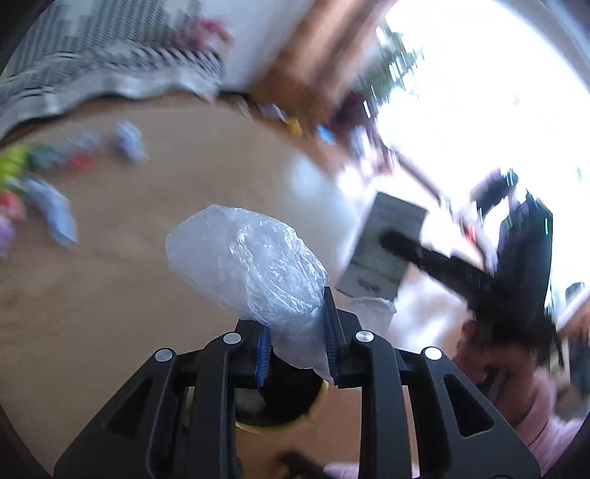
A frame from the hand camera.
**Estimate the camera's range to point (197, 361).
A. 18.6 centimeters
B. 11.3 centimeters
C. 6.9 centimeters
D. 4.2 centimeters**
C. 6.9 centimeters

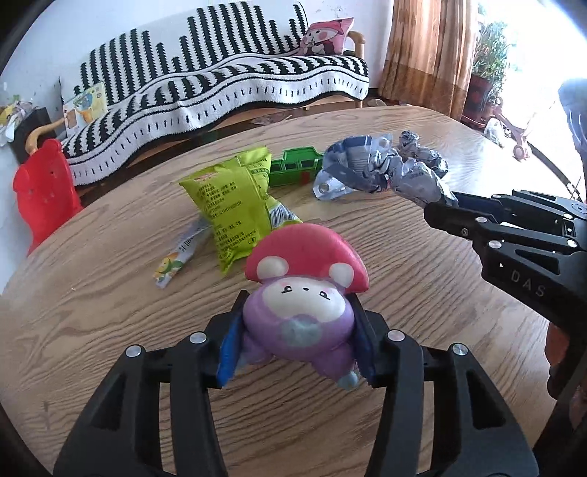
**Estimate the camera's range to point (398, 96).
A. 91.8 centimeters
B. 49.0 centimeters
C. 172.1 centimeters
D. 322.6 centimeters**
C. 172.1 centimeters

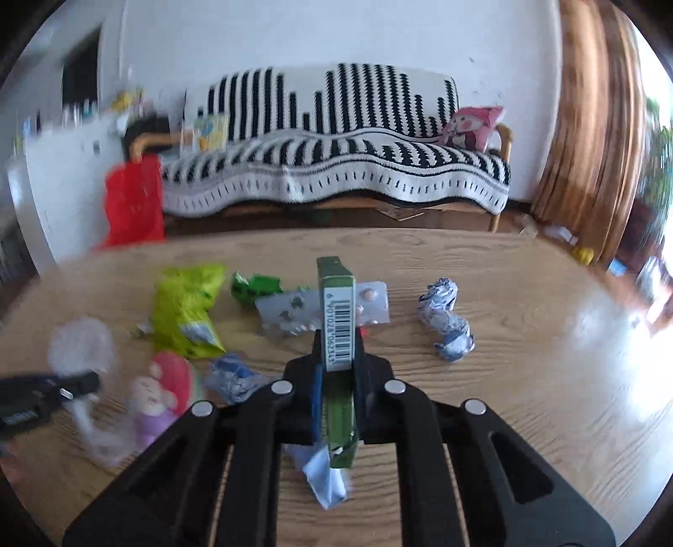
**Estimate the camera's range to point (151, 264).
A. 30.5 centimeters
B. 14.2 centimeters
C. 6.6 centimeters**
A. 30.5 centimeters

